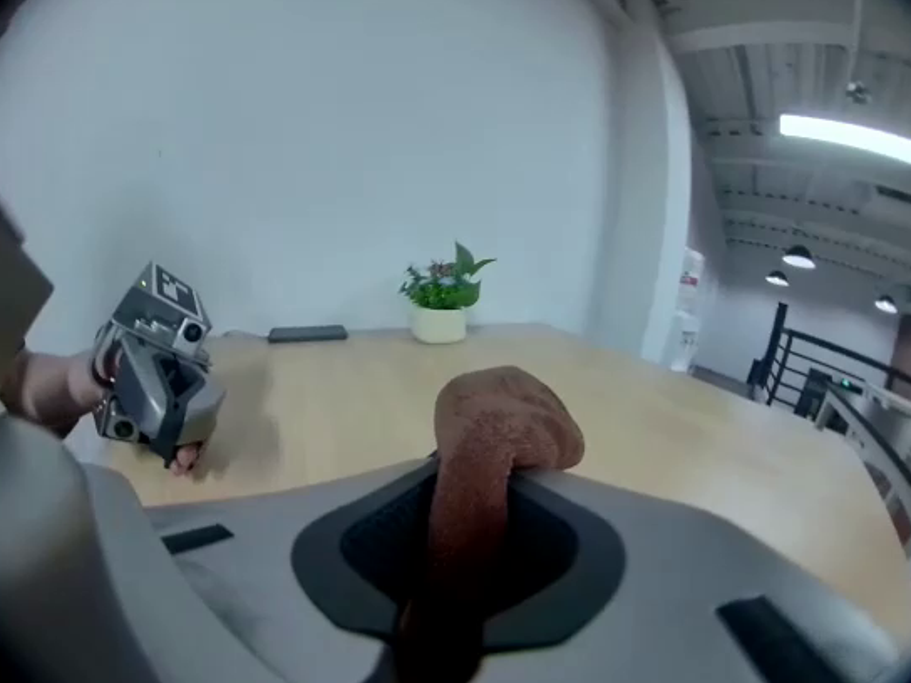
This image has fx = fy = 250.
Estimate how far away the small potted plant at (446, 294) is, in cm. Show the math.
Physical span ≈ 15.9 cm
Opposite edges: (407, 280), (473, 304)
Span in the image = √((473 - 407)² + (304 - 280)²) = 70 px
Distance from the camera = focal length × physical span / span in the image = 250 × 15.9 / 70 = 56.8 cm
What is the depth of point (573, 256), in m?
1.003
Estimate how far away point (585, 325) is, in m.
1.200
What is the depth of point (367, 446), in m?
0.233
